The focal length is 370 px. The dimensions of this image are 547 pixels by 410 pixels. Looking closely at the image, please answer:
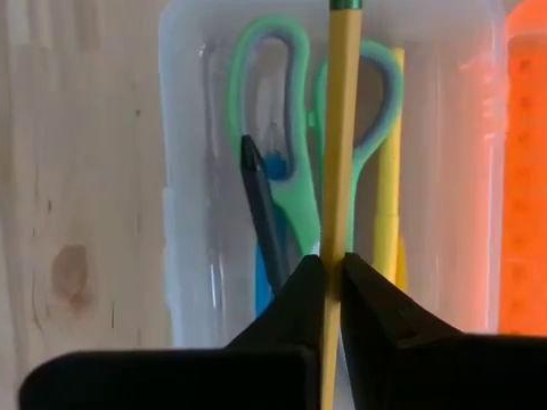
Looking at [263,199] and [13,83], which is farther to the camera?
[13,83]

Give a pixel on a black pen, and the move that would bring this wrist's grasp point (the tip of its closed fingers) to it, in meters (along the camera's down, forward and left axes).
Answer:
(261, 205), offset (-0.018, 0.046, 0.021)

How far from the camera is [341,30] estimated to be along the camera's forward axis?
0.081 metres

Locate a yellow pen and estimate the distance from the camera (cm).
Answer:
(388, 216), 16.4 cm

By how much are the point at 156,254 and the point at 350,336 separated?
12.5 cm

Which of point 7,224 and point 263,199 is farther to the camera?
point 7,224

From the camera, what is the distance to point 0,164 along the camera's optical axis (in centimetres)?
17.8

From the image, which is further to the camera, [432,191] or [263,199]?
[432,191]

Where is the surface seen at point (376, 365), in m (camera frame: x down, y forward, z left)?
(0.028, 0.064, -0.018)

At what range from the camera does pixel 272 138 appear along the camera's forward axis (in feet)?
0.516

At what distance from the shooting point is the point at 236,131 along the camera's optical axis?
6.04 inches

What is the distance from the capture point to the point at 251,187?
15.2 centimetres

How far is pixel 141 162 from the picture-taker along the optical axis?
0.178m

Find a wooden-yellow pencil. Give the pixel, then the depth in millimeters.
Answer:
[340, 125], 88 millimeters

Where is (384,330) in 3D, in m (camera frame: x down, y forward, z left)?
(0.021, 0.061, -0.019)

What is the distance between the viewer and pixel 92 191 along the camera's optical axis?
0.588 ft

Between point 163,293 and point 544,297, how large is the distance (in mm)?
191

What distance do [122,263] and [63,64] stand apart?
0.097 metres

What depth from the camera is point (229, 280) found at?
0.582ft

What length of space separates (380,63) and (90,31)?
5.15 inches
